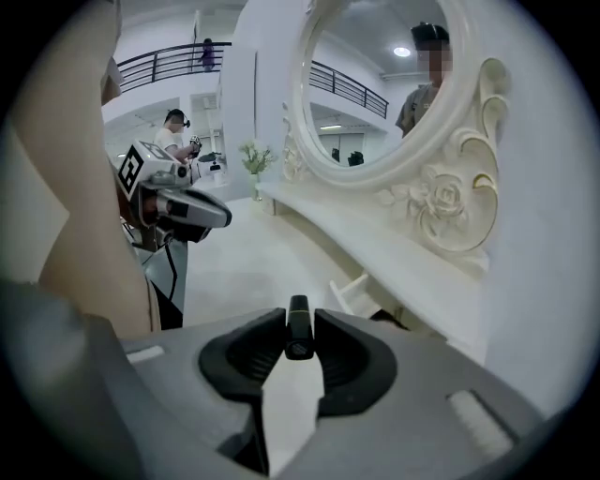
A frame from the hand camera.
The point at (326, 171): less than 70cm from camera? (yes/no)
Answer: yes
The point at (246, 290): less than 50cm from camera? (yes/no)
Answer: yes
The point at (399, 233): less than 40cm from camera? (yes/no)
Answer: yes
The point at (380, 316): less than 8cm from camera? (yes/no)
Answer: no
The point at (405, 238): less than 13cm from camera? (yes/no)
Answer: no
